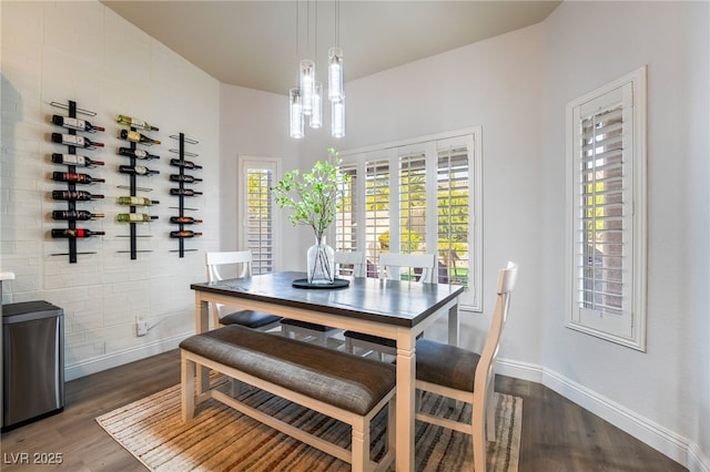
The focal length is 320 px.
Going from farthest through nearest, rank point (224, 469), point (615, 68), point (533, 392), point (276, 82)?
point (276, 82), point (533, 392), point (615, 68), point (224, 469)

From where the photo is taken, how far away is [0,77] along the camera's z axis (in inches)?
82.8

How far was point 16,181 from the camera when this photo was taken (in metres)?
2.20

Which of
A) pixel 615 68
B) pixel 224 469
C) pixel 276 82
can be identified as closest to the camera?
pixel 224 469

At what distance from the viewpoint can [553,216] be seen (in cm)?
243

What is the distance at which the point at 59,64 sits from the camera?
2395 millimetres

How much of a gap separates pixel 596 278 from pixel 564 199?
0.60 metres

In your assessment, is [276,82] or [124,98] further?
[276,82]

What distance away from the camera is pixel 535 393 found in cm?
233

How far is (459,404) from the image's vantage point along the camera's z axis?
2156 millimetres

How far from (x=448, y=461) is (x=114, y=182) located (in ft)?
10.5

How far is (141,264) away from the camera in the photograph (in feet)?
9.64

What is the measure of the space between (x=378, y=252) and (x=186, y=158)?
7.36ft

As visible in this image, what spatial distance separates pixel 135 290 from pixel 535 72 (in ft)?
12.8

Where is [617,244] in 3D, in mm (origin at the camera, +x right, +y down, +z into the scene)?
(1611, 51, 1947)

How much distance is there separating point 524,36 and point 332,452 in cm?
323

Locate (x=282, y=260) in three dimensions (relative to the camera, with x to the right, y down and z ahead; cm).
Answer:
(-89, 30, 387)

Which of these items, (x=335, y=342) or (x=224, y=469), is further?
(x=335, y=342)

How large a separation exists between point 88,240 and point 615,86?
394cm

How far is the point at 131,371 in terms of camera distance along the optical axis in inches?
105

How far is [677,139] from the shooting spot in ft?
5.49

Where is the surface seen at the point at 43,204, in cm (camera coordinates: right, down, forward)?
(-227, -23, 232)

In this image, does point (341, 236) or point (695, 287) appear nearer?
point (695, 287)
